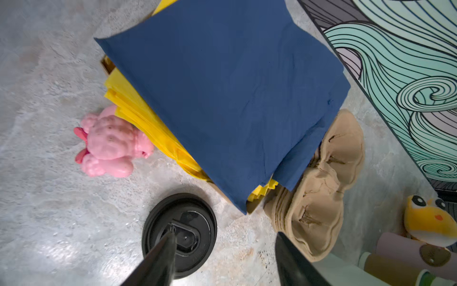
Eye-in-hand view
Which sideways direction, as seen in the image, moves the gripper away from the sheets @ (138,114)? right
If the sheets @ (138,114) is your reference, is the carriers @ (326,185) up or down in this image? down
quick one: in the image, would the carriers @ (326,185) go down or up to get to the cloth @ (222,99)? up
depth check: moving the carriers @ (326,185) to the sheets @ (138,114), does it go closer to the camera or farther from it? closer
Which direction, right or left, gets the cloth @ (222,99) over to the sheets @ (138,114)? left
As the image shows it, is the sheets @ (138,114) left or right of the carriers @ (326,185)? left
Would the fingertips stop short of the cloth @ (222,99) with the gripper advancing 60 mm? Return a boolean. true
